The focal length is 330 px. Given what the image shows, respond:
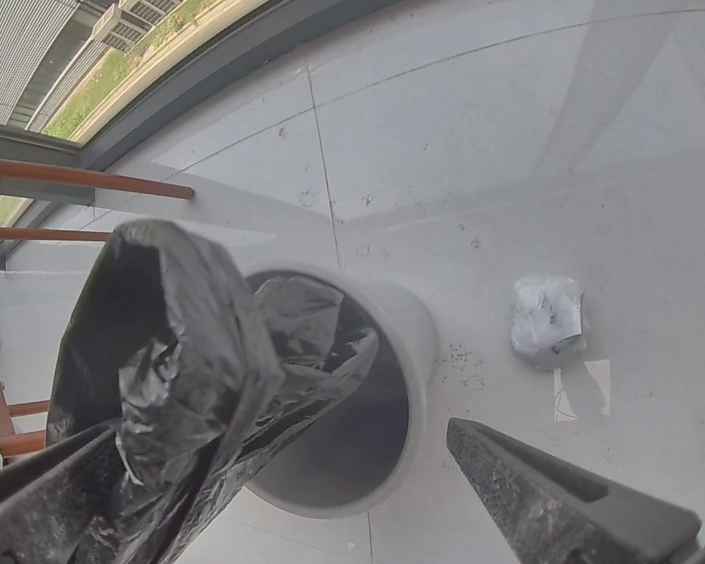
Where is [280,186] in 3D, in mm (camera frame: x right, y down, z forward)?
(-117, -161, 522)

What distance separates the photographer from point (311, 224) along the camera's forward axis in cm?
50.4

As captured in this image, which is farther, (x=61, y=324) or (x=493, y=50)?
(x=61, y=324)

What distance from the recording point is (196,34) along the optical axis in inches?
18.51

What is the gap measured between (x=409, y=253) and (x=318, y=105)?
282mm

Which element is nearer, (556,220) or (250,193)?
(556,220)

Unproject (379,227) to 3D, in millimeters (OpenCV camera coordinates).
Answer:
(40, -78, 464)

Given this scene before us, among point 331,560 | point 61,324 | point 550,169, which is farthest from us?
point 61,324

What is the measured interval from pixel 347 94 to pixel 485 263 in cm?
32.5

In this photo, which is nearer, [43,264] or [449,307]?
[449,307]

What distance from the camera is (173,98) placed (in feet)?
1.770

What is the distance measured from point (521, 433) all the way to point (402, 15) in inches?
24.81

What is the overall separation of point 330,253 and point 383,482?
340mm

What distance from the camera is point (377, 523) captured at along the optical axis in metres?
0.475

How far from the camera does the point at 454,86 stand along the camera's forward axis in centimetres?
41.1

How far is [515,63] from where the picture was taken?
1.238 ft

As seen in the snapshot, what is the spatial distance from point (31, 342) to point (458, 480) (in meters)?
1.756

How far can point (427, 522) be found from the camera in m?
0.445

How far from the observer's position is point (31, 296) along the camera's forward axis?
1.025 m

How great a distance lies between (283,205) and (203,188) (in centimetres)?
20.0

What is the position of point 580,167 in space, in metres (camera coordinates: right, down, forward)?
(0.291, -0.136, 0.362)

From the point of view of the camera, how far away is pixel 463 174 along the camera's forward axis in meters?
0.418

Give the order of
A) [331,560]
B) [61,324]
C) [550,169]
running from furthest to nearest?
[61,324], [331,560], [550,169]
